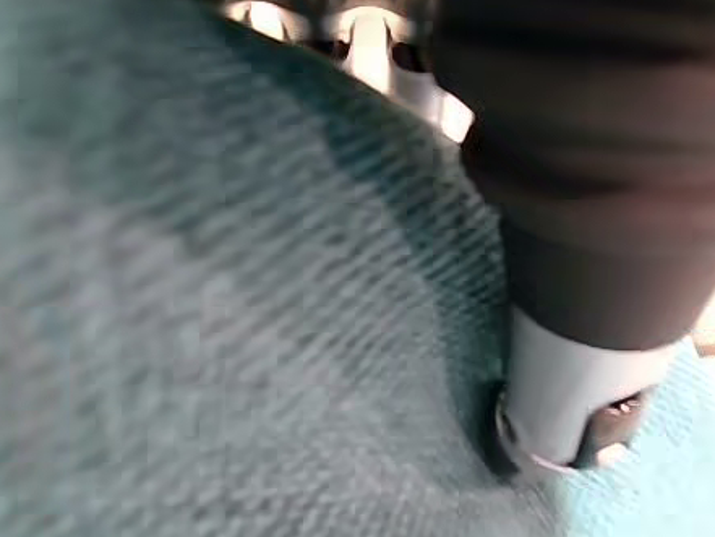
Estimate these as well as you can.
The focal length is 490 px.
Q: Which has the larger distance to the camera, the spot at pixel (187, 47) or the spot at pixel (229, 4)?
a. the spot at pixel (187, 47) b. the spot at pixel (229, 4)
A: b
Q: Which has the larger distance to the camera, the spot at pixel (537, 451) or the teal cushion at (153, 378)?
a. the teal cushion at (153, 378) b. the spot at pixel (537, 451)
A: b
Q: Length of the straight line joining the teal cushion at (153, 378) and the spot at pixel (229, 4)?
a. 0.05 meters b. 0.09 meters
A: b
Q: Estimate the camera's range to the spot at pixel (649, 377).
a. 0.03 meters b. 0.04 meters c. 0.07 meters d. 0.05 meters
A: c
